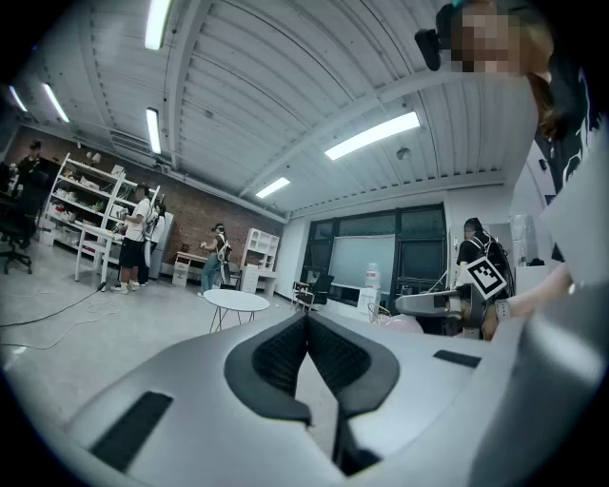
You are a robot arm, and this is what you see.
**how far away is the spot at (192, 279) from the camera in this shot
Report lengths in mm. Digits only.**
3136

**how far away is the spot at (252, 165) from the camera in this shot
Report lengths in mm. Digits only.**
2782

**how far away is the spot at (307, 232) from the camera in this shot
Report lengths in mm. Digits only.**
4610

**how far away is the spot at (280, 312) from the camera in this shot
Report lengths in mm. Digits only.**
2848

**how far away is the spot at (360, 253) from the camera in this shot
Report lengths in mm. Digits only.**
3292

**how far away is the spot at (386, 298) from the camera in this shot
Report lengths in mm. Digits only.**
2528

